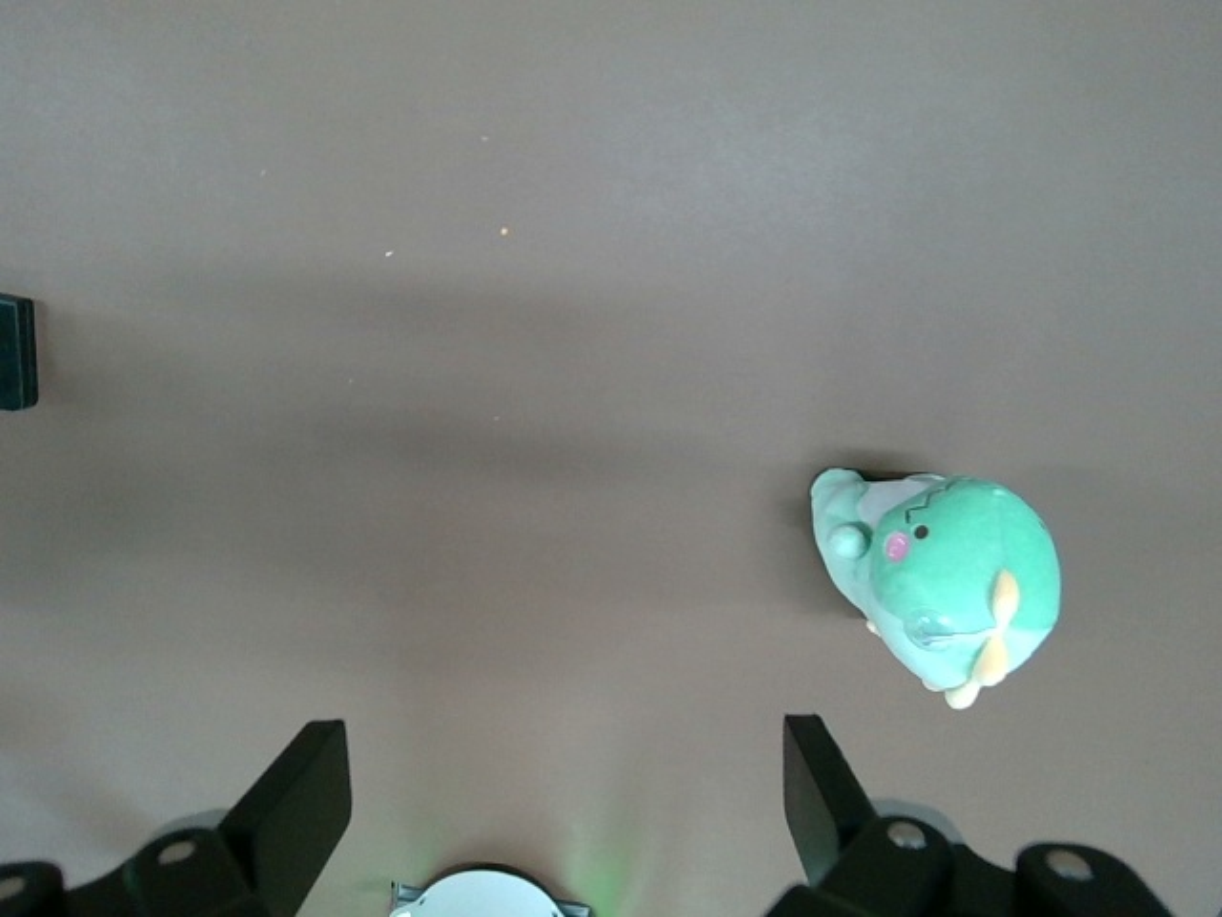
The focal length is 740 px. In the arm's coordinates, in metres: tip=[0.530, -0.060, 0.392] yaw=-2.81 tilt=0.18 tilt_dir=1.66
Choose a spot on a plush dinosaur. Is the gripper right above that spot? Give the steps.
Plush dinosaur: pixel (948, 568)
Going straight down, the gripper lands at: (619, 385)
Error right in the image ≈ 0.183 m
Error up in the image ≈ -0.068 m
Image right, in the arm's axes = (cos(yaw), sin(yaw)) = (cos(-2.81), sin(-2.81)) = (-0.946, -0.326)
Image up, in the arm's axes = (-sin(yaw), cos(yaw)) = (0.326, -0.946)
Move = error right * image right + error up * image up = 0.183 * (-0.946, -0.326) + (-0.068) * (0.326, -0.946) = (-0.195, 0.005) m
Target = tip + move = (0.530, -0.060) + (-0.195, 0.005) = (0.335, -0.055) m
Length of the move = sqrt((-0.195)^2 + 0.005^2) = 0.195 m
Lined up (within 0.02 m)? 0.195 >= 0.02, so no
